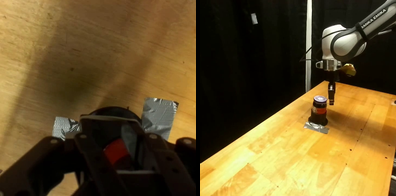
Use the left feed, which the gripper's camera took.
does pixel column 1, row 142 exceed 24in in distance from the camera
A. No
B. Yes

A.

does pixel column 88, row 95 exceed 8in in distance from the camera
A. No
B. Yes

B.

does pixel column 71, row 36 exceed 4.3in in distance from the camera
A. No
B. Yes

B.

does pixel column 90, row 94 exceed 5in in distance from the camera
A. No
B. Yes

B.

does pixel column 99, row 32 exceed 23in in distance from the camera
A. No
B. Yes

A.

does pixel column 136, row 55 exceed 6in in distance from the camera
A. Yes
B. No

A.

